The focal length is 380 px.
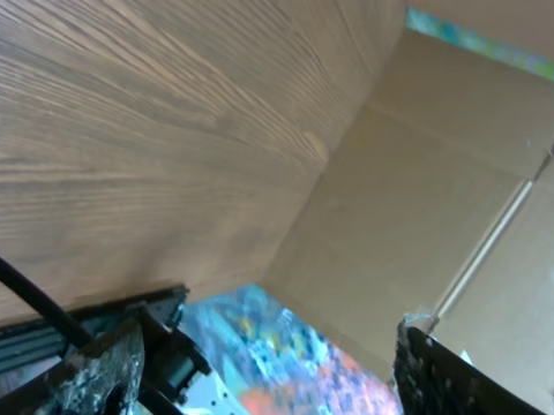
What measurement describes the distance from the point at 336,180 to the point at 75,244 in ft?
2.331

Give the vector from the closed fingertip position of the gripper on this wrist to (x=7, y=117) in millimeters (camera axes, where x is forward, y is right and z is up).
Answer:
(207, -218, 108)

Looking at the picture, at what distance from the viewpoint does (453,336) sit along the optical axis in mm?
909

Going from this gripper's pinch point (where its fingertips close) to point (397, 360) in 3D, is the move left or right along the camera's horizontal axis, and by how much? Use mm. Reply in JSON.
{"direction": "right", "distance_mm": 32}

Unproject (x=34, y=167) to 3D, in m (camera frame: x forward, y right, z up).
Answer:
(0.343, -0.225, 0.037)

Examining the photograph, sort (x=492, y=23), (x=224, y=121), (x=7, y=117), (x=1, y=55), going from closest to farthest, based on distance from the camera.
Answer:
(x=1, y=55) < (x=7, y=117) < (x=224, y=121) < (x=492, y=23)

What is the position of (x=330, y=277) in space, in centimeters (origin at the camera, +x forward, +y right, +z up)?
(101.8, 14.5, -18.9)

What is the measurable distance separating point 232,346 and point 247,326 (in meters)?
0.080

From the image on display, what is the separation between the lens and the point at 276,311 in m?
1.069

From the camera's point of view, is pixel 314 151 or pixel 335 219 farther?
pixel 335 219

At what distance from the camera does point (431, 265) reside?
3.055 ft

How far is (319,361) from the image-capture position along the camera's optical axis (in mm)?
1027

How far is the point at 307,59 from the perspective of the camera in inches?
25.31

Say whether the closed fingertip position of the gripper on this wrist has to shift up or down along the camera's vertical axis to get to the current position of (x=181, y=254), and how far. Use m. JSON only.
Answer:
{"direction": "down", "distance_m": 0.046}

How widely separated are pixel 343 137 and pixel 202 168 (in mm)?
545

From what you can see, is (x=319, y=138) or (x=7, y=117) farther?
(x=319, y=138)

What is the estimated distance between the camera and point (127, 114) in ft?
1.305

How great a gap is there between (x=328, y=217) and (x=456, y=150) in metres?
0.357

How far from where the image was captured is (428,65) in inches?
36.94

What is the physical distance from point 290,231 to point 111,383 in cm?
97.4

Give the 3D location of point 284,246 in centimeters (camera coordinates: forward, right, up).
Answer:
(105.9, 2.1, -10.9)

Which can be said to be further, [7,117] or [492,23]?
[492,23]

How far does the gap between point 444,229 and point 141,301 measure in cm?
71.5

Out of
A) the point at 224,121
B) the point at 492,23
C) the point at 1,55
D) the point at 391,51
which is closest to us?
the point at 1,55

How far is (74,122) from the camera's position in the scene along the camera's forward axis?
353 mm

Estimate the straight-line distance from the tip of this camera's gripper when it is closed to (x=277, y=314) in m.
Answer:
1.009

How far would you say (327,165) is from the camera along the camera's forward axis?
40.04 inches
